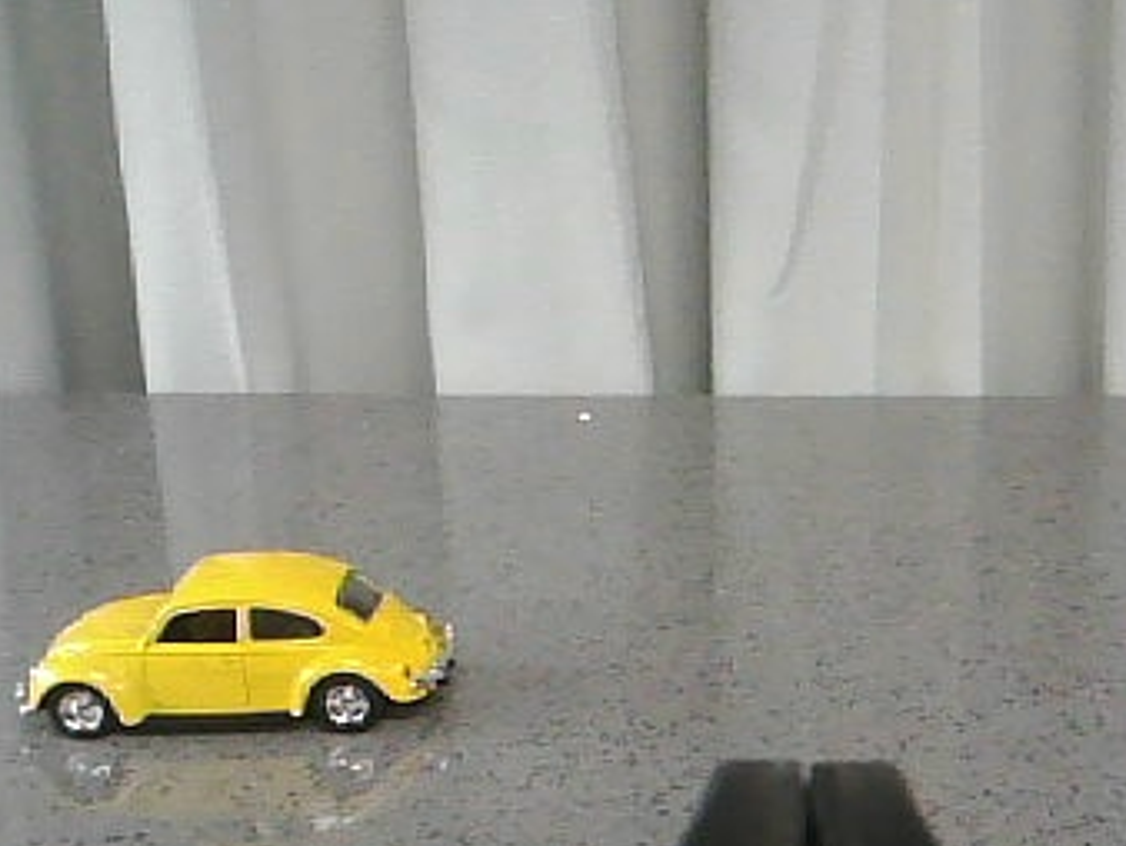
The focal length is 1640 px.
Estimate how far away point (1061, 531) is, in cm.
58.8
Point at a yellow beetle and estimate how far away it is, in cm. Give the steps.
Position in the image: (264, 631)
Edges: (50, 645), (450, 640)
Size in the image = √((450 - 50)² + (645 - 640)²) = 400 px
Real size ≈ 10.4 cm
Depth = focal length × real size / size in the image = 1640 × 10.4 / 400 = 42.6 cm
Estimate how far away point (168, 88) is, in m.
0.733
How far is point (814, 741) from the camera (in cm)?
43.5
